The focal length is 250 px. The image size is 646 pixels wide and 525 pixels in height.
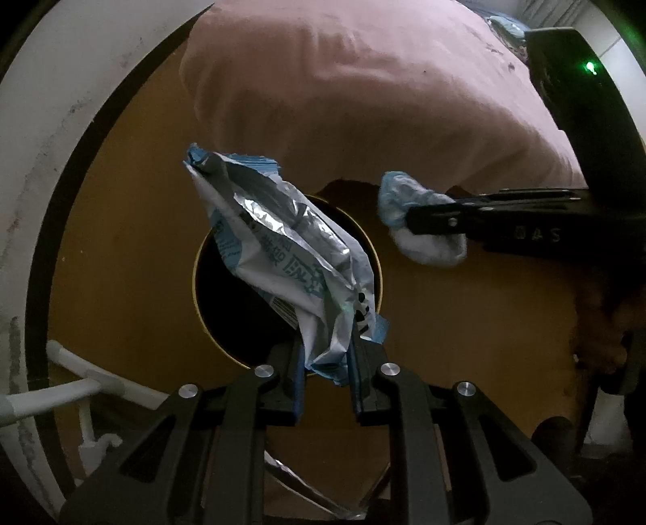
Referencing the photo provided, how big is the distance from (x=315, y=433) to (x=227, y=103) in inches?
26.34

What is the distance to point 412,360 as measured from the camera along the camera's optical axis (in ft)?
1.63

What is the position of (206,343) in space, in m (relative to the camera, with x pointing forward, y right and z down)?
(0.490, -0.259, 0.180)

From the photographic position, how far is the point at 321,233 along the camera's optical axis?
10.9 centimetres

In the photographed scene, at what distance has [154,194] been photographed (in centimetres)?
53.7

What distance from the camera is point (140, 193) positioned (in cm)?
52.9

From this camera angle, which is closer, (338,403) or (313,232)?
(313,232)

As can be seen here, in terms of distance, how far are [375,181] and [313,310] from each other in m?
0.33

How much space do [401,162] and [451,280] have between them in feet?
1.22

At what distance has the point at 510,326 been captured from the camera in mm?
591

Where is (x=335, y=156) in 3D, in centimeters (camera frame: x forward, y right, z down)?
(33.0, 1.7, -14.9)

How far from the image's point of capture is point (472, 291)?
580 mm

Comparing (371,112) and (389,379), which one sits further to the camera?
(371,112)

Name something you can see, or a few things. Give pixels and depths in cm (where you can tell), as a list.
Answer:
- wrapper [282,246]
- wooden panel [133,242]: 50.1 cm
- cloth [363,81]: 23.8 cm

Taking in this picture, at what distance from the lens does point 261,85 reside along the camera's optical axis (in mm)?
248

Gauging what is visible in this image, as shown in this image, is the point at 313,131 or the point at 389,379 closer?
the point at 389,379

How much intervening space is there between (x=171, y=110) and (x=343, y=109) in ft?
2.32

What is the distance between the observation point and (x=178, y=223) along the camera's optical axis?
0.53m
